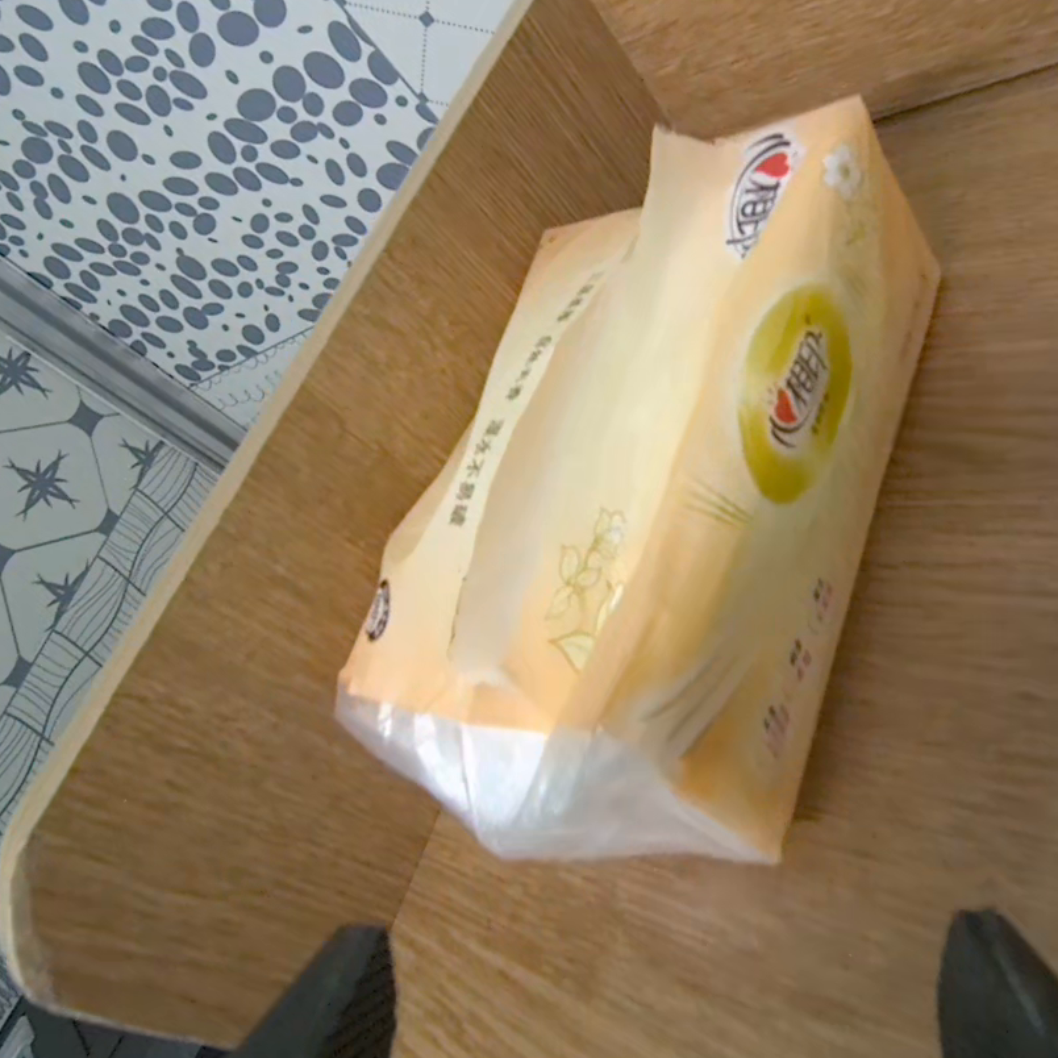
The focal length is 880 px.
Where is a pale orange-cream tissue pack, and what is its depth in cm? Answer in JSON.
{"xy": [586, 671], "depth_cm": 13.7}
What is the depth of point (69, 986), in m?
0.150
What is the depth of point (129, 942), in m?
0.157
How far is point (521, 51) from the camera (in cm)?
23.3
